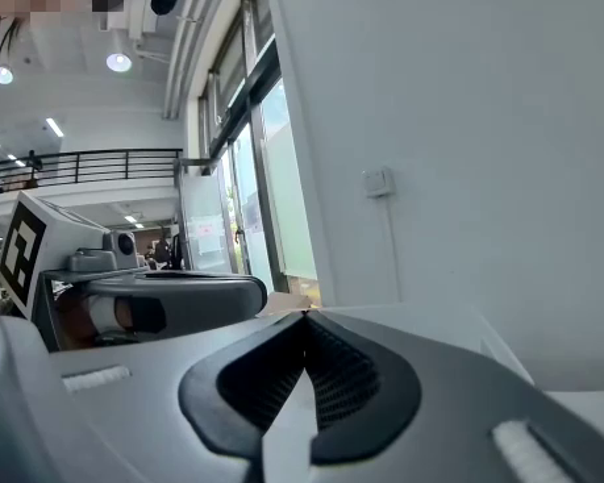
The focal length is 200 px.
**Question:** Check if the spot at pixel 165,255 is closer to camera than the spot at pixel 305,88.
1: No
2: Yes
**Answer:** 1: No

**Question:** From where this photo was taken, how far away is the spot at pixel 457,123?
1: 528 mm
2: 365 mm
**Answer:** 2: 365 mm

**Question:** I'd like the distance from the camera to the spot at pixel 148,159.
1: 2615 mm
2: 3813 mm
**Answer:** 2: 3813 mm

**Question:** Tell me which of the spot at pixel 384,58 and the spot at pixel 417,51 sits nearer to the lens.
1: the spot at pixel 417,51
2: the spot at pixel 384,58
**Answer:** 1: the spot at pixel 417,51

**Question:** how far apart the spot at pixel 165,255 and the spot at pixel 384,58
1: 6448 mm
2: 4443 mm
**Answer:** 2: 4443 mm

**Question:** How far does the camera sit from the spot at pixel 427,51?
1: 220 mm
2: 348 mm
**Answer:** 2: 348 mm

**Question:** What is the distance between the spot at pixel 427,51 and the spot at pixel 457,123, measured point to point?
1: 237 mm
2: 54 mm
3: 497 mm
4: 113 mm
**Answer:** 1: 237 mm

